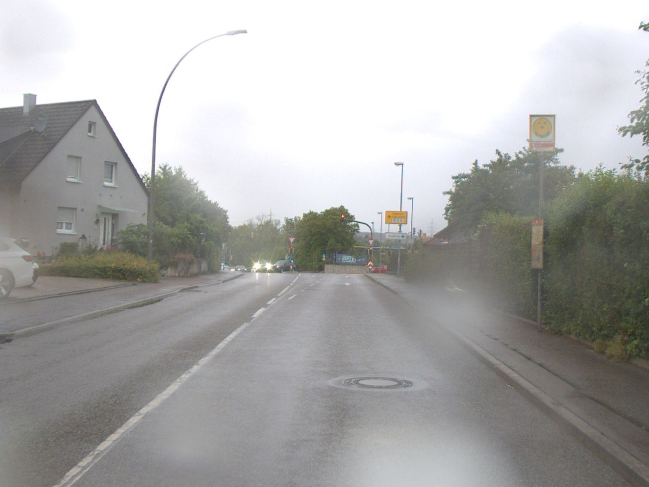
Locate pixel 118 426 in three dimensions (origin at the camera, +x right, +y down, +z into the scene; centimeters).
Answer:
(-177, 150, 678)

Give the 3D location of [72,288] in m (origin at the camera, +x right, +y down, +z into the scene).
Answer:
(-7.72, 1.33, 24.29)

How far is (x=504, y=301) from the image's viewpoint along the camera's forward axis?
17693mm

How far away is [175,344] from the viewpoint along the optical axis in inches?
484

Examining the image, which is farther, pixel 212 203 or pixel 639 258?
pixel 212 203

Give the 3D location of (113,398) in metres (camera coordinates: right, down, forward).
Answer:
(-2.12, 1.48, 7.94)

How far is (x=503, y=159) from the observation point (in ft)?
88.1

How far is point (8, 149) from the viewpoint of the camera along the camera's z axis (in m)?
41.2

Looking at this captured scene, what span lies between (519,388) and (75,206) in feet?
121

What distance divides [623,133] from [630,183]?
3.09 meters

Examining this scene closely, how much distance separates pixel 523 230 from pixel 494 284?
318cm

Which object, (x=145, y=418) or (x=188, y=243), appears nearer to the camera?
(x=145, y=418)

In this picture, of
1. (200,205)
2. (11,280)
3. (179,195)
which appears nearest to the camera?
(11,280)

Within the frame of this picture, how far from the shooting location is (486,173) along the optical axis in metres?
25.8

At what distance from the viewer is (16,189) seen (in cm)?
3889

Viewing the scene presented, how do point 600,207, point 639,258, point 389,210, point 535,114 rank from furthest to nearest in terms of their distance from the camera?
point 389,210 → point 535,114 → point 600,207 → point 639,258

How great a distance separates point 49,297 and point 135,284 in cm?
833

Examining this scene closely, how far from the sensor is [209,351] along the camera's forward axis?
460 inches

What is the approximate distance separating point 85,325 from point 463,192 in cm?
1455

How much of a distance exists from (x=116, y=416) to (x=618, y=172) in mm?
8043

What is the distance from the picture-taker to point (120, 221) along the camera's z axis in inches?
1754

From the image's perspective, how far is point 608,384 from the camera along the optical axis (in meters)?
8.25
